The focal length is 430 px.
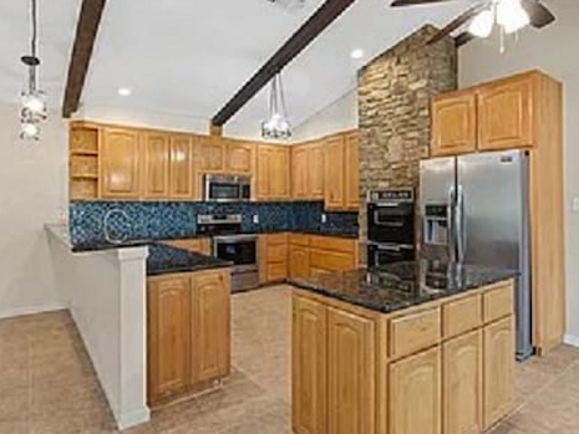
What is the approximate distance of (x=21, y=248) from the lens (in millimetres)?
5379

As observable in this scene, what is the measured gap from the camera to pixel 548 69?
13.6 ft

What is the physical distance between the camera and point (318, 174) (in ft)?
22.5

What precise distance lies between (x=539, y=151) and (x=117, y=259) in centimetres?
354

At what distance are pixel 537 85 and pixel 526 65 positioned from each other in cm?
80

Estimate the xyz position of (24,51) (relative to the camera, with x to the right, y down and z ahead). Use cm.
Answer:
(-271, -169, 437)

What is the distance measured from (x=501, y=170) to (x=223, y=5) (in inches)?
118

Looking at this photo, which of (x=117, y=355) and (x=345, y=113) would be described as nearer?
(x=117, y=355)

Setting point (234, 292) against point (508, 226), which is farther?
point (234, 292)

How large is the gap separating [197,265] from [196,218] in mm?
3935

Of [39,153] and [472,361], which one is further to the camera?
[39,153]

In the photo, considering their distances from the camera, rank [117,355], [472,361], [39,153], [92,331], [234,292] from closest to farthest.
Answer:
1. [472,361]
2. [117,355]
3. [92,331]
4. [39,153]
5. [234,292]

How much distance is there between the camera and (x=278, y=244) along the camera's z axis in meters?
7.09

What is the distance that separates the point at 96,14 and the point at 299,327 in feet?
10.2

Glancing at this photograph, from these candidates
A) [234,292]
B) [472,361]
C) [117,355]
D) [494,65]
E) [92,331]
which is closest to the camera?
[472,361]

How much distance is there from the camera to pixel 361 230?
549cm

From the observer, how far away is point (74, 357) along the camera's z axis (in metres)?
3.84

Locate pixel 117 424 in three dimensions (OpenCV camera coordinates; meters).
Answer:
(-1.04, 1.26, 2.61)

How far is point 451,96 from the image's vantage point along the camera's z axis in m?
4.36

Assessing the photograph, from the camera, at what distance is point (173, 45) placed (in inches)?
184

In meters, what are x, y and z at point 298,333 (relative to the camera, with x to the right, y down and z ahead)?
(0.05, 0.62, 2.27)

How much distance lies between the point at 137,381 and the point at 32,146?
4097 mm

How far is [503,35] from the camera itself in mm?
4443
